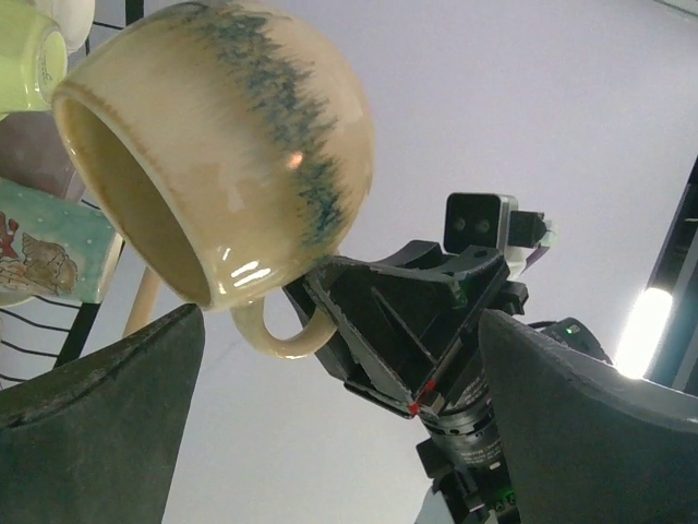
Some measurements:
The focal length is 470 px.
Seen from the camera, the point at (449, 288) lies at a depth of 23 cm.
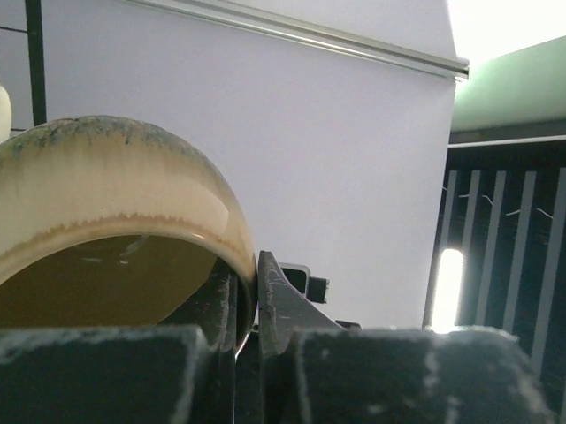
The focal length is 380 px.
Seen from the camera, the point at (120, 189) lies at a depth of 9 cm.
